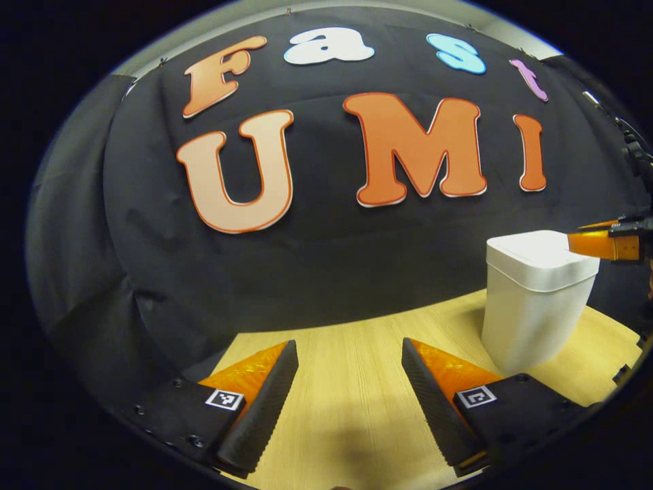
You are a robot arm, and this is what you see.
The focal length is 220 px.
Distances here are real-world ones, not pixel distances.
Operator: I'd like to know the distance between the point at 351,331 and the point at 254,361. A rough figure will do.
Robot: approximately 478 millimetres
Operator: Estimate how far the point at 298,156 lies from the point at 276,303 in the physical scene. A rough figure will do.
Robot: approximately 413 millimetres
Operator: In terms of distance from the camera, does the point at 276,303 exceed the point at 298,156? Yes or no?
Robot: yes
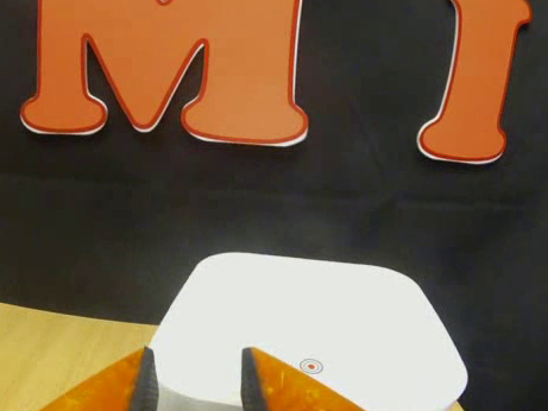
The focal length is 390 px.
Operator: I'd like to know the distance between the point at 145,245 and the point at 265,58. A rough figure will do.
Robot: approximately 323 millimetres
Operator: Estimate how far the point at 86,2 lies from the point at 453,50 in the physical scene. A rough figure will do.
Robot: approximately 432 millimetres
Operator: In terms of distance from the camera, does the point at 145,245 exceed the point at 453,50? Yes or no?
Robot: yes
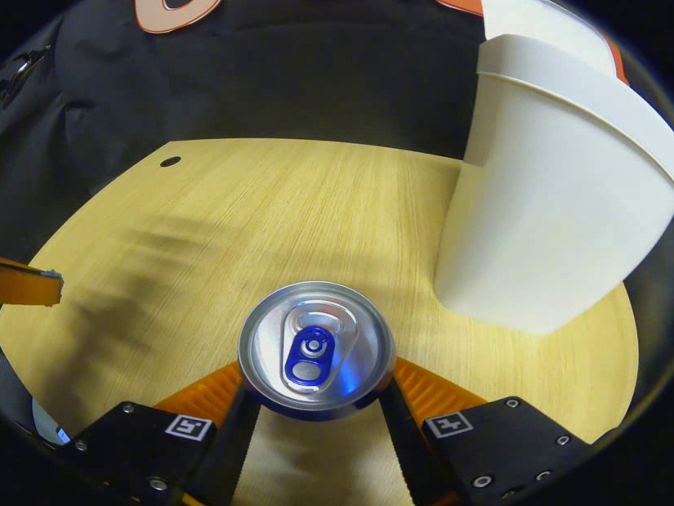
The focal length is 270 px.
Operator: I'd like to know the distance between the point at 147,179 and the point at 397,167. A rough figure will do.
Robot: approximately 481 millimetres
Operator: Estimate how far the point at 143,91 lies from the point at 358,420 in the physical scene. A rough figure will do.
Robot: approximately 741 millimetres
Operator: In terms of distance from the camera, does the point at 143,91 exceed the point at 396,396? Yes or no?
Robot: yes
